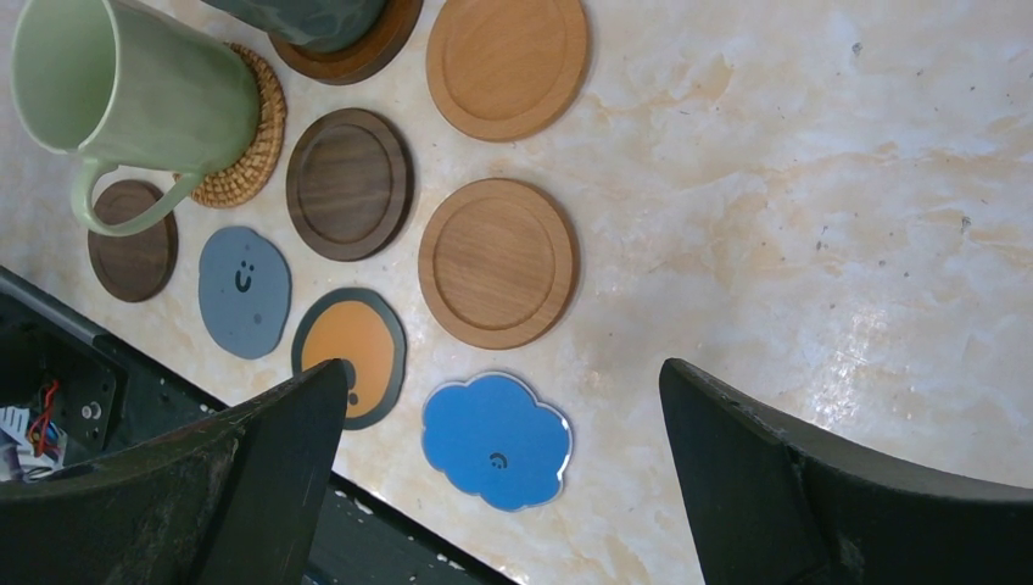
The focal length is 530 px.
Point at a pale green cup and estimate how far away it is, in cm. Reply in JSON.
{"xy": [134, 92], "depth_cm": 25.5}
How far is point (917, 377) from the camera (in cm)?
21.8
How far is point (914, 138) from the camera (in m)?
0.215
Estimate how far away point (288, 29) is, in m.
0.271
